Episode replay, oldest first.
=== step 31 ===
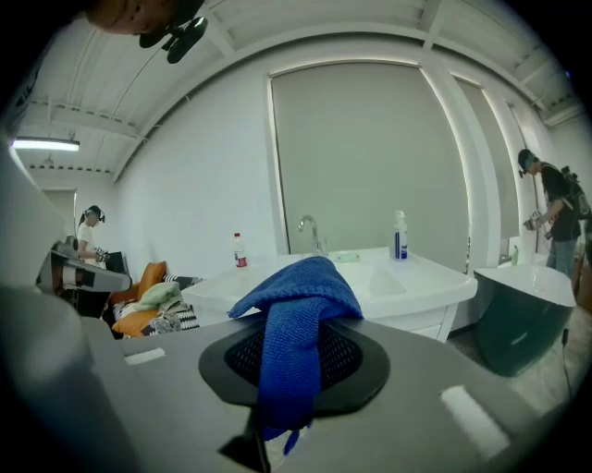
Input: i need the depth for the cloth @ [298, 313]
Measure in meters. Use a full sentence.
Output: The cloth @ [298, 313] is at a depth of 0.076 m.
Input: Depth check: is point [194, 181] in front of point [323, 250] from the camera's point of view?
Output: No.
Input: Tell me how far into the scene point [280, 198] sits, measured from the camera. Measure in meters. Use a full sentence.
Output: The camera's distance to point [280, 198] comes out to 0.988 m.
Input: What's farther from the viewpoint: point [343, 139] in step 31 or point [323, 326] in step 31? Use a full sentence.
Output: In terms of distance to the camera, between point [343, 139] in step 31 and point [323, 326] in step 31 the larger belongs to point [343, 139] in step 31.
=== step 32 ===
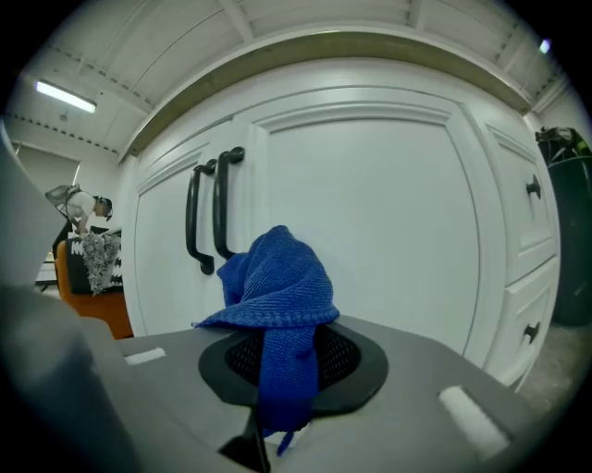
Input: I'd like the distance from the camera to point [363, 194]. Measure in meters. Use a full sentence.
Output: The distance between the lens and point [363, 194] is 0.099 m.
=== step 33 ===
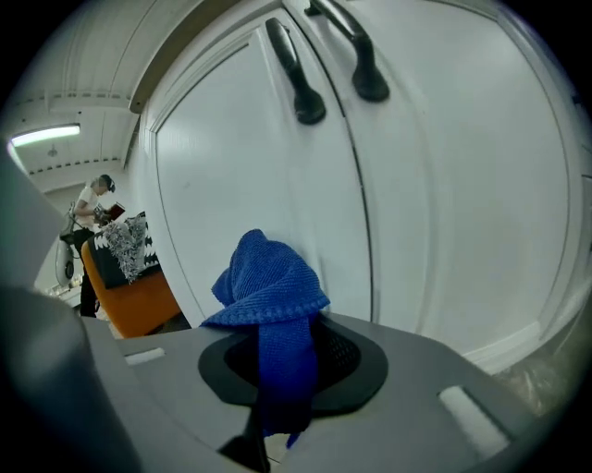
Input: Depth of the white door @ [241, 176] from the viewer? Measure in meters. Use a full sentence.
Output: The white door @ [241, 176] appears at a camera distance of 0.095 m.
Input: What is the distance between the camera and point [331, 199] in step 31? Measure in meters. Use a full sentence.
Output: Measured from the camera, point [331, 199] in step 31 is 0.923 m away.
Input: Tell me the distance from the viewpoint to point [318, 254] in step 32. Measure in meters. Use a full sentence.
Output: The depth of point [318, 254] in step 32 is 0.104 m.
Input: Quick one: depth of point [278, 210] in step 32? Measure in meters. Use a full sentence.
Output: The distance from the camera to point [278, 210] in step 32 is 0.113 m.
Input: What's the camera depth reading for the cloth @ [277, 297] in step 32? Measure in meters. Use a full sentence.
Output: The camera sees the cloth @ [277, 297] in step 32 at a depth of 0.073 m.
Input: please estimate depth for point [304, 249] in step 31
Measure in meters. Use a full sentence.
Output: The picture puts point [304, 249] in step 31 at a depth of 1.012 m.
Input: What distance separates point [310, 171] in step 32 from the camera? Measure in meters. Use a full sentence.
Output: Measured from the camera, point [310, 171] in step 32 is 0.109 m away.
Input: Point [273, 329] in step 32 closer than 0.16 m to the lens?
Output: Yes.
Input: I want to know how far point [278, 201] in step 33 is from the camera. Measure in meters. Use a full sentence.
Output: Measured from the camera, point [278, 201] in step 33 is 0.089 m away.
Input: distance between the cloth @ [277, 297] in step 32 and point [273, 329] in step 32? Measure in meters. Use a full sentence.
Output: The Euclidean distance from the cloth @ [277, 297] in step 32 to point [273, 329] in step 32 measures 0.018 m.
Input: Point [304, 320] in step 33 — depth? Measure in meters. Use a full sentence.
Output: In camera coordinates, point [304, 320] in step 33 has a depth of 0.070 m.
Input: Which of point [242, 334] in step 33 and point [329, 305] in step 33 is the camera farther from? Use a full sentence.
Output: From the camera's viewpoint, the farther of point [242, 334] in step 33 and point [329, 305] in step 33 is point [329, 305] in step 33.
